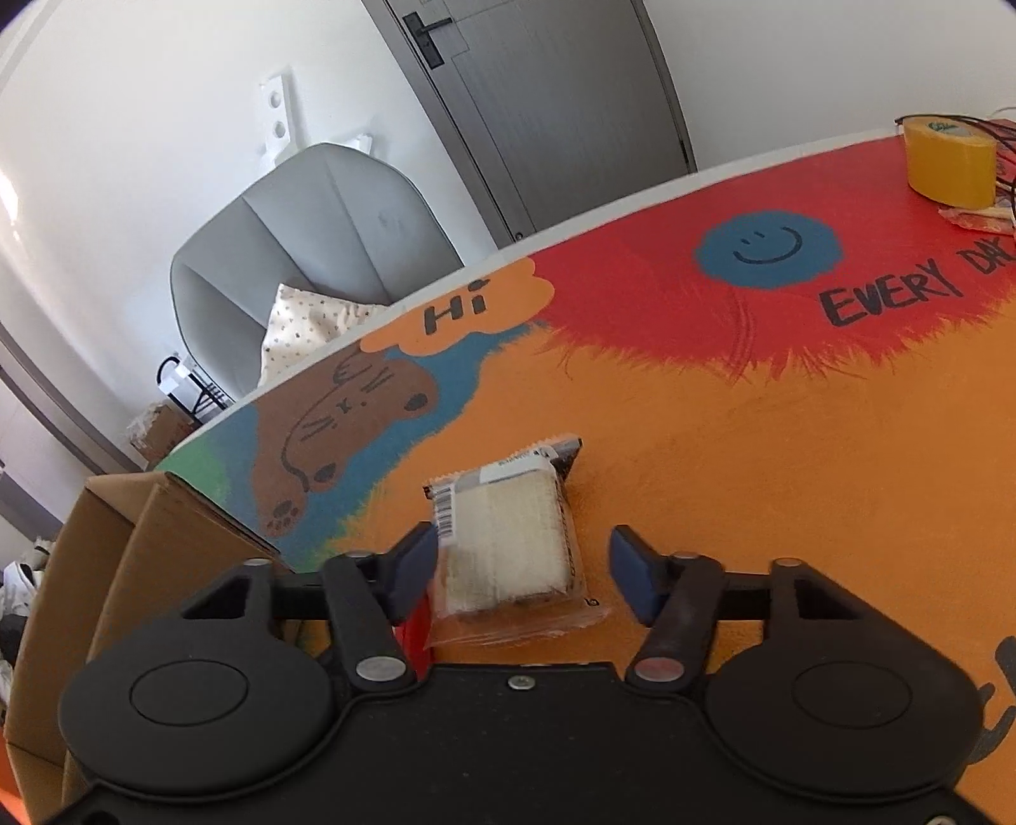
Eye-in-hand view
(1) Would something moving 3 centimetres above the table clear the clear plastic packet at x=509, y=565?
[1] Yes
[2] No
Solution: [2] No
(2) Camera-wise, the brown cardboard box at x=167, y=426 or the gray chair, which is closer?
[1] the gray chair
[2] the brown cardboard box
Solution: [1] the gray chair
